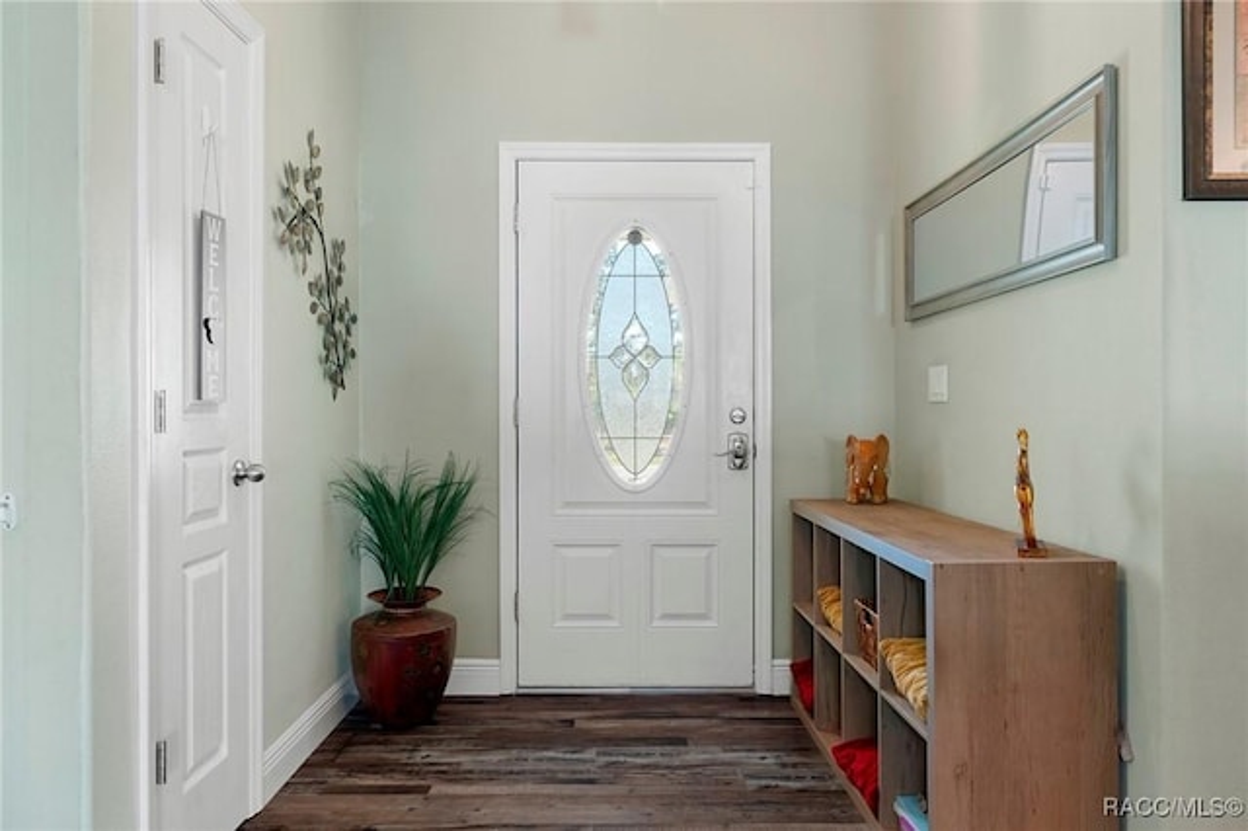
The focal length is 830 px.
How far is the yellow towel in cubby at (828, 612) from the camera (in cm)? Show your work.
Edge pixels: (832, 584), (835, 632)
Actual size: about 15.8 cm
Size in pixels = sqrt((835 - 832)^2 + (632 - 584)^2) = 48 px
Depth = focal length * actual size / size in pixels = 830 * 15.8 / 48 = 273.2 cm
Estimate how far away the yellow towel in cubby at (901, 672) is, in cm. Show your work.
Edge pixels: (919, 637), (923, 719)
Actual size: about 19.9 cm
Size in pixels = sqrt((923 - 919)^2 + (719 - 637)^2) = 82 px
Depth = focal length * actual size / size in pixels = 830 * 19.9 / 82 = 201.4 cm
